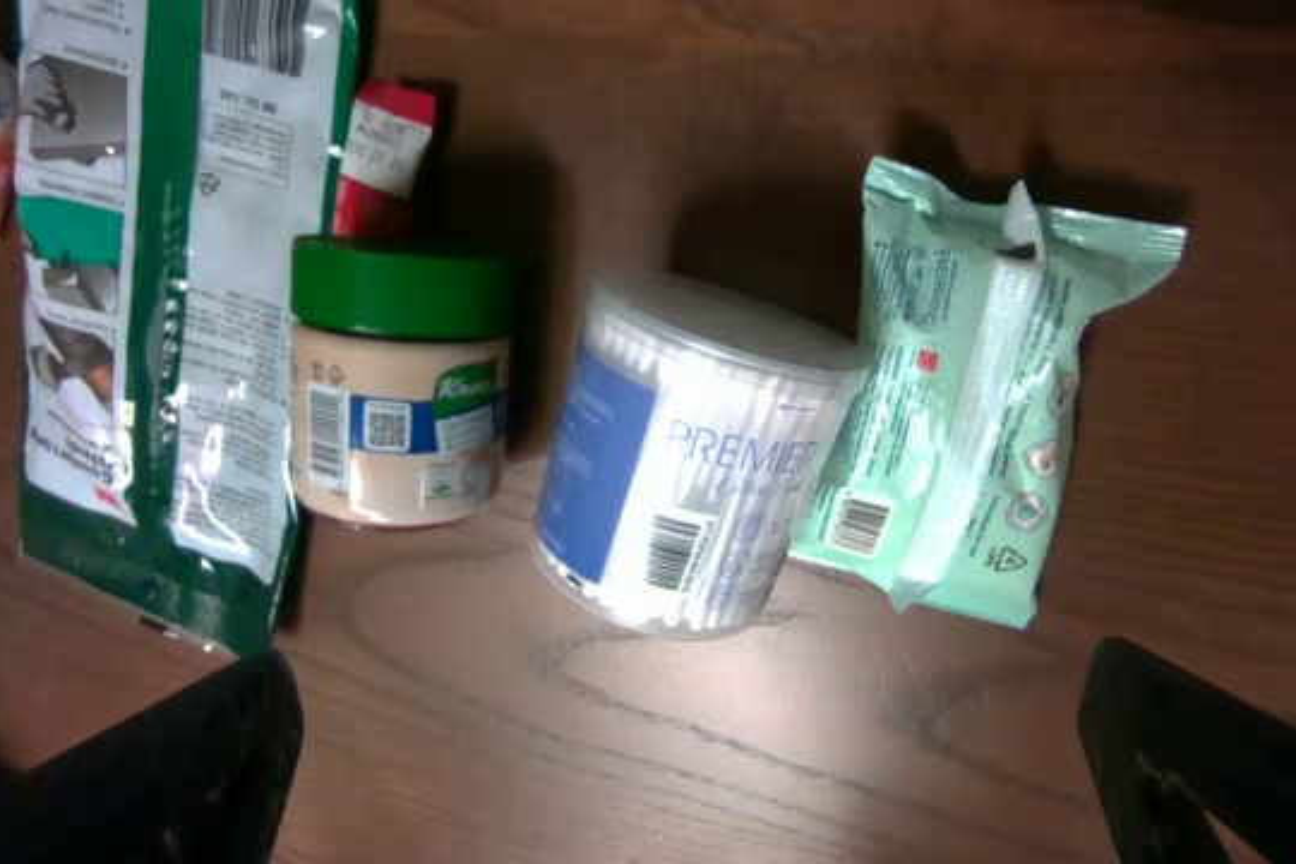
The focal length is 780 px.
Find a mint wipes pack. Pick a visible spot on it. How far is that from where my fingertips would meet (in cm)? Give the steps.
Where the fingertips would meet: at (672, 714), depth: about 9.5 cm
Mint wipes pack: at (934, 512), depth: about 22.8 cm
Forward = object depth - fingertip depth = 22.8 - 9.5 = 13.3 cm
Right of the fingertips: about 7.6 cm
Down from the fingertips: about -1.0 cm
Distance = sqrt(forward^2 + right^2 + down^2) = sqrt(13.3^2 + 7.6^2 + (-1.0)^2) = 15.4 cm
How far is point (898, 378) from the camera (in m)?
0.213
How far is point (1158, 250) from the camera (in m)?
0.204
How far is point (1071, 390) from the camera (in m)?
0.212
